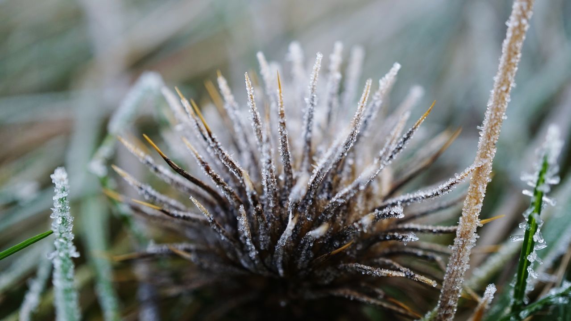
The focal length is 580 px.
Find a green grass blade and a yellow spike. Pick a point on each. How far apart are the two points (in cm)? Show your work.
Green grass blade: pixel (528, 239), depth ≈ 6.2 cm
Yellow spike: pixel (403, 306), depth ≈ 6.7 cm
Gap in the image plane ≈ 1.5 cm
Depth gap = 6.7 − 6.2 = 0.5 cm
Distance = √(gap in the image plane² + depth gap²) = √(1.5² + 0.5²) = 1.6 cm
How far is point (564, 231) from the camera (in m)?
0.075
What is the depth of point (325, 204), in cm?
6.5
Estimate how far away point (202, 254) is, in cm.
7.1
